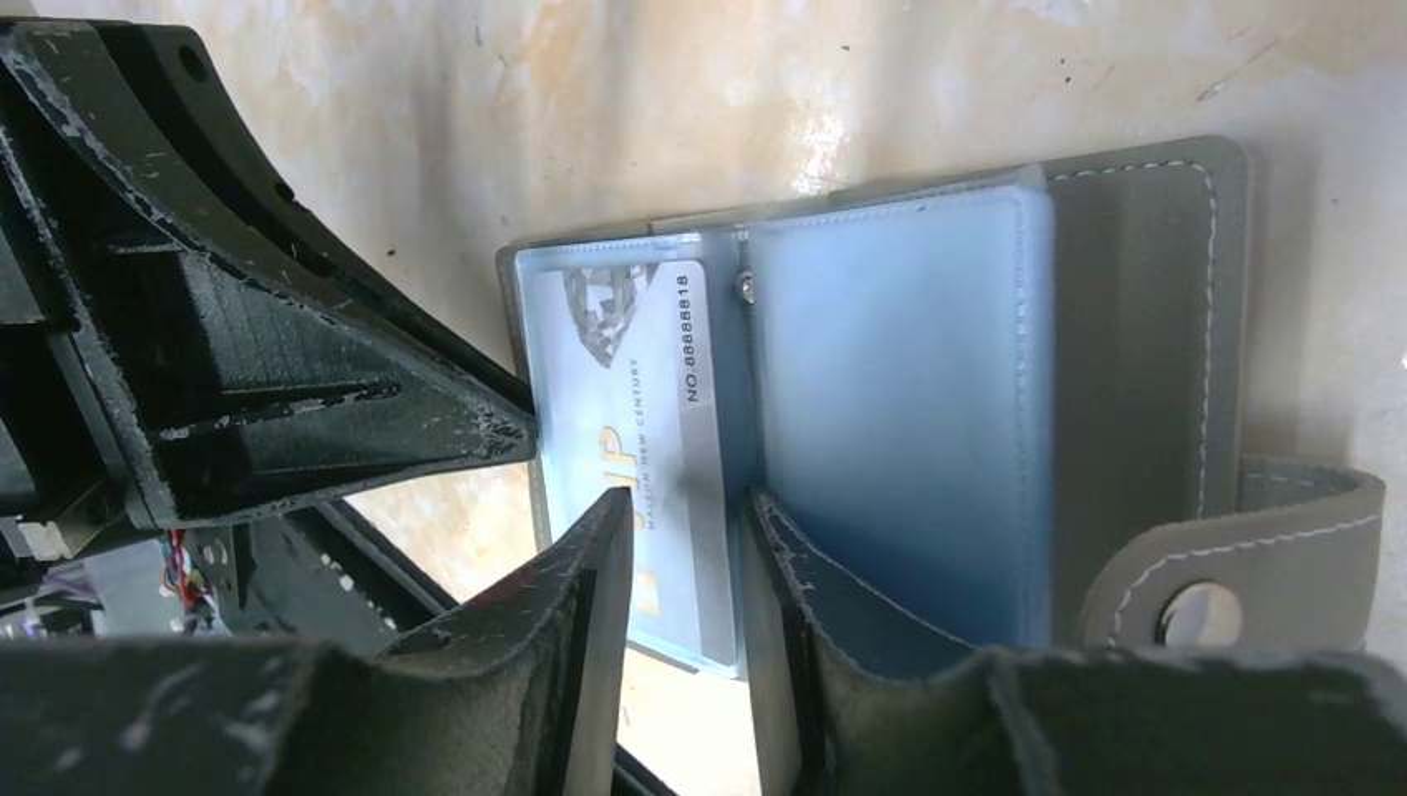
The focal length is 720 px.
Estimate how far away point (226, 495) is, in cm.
16.2
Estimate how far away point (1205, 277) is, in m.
0.093
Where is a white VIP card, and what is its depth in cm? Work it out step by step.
Position in the image: (623, 368)
Opposite edges: (613, 267), (647, 645)
Span in the image = √((647 − 613)² + (645 − 267)²) = 380 px
Real span ≈ 8.7 cm
Distance from the camera = focal length × real span / span in the image = 720 × 8.7 / 380 = 16.5 cm
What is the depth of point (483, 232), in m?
0.196
